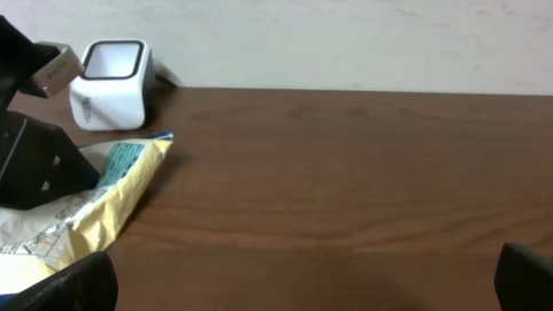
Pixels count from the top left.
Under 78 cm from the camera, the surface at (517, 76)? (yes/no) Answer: Yes.
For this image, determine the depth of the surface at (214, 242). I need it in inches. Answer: 12.9 in.
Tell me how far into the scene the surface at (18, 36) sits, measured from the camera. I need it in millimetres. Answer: 275 mm.
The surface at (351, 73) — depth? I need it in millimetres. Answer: 587 mm.
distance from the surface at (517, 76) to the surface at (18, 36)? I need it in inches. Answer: 25.5 in.
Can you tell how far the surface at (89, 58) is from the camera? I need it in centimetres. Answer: 50.4 cm.
